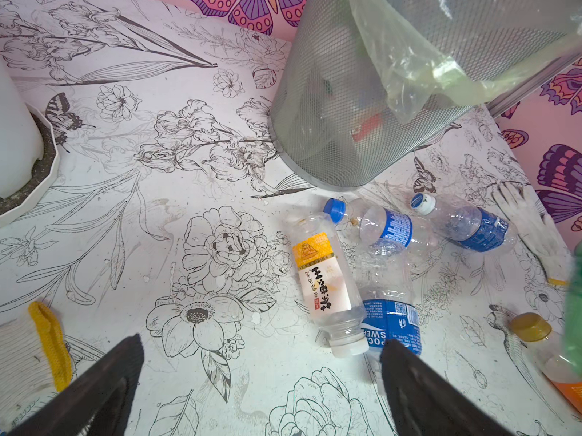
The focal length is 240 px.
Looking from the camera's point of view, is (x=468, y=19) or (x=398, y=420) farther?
(x=468, y=19)

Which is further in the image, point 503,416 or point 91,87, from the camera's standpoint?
point 503,416

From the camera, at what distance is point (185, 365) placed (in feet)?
0.786

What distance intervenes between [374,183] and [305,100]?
0.714 feet

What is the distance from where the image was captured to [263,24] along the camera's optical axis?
0.509 metres

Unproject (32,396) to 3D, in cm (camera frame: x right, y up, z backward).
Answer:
(-21.6, -14.1, -18.2)

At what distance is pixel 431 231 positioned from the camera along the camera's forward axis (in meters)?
0.460

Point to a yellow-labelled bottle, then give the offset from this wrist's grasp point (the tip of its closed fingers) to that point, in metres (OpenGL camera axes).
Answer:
[326,279], offset (0.050, -0.018, -0.197)

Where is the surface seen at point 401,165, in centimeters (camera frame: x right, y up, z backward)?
(21.2, 9.7, -50.9)

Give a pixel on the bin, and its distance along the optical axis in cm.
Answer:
(322, 93), 28.8 cm

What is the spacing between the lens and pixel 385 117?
26.7 cm

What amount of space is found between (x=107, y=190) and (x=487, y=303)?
23.20 inches

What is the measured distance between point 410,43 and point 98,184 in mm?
341

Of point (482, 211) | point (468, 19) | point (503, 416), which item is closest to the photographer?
point (468, 19)

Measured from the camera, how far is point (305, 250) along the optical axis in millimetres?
305

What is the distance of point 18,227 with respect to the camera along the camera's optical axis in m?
0.221

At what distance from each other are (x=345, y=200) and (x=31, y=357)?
41.1 centimetres

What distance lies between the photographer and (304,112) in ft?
1.041

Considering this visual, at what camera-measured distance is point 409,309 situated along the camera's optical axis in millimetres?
302
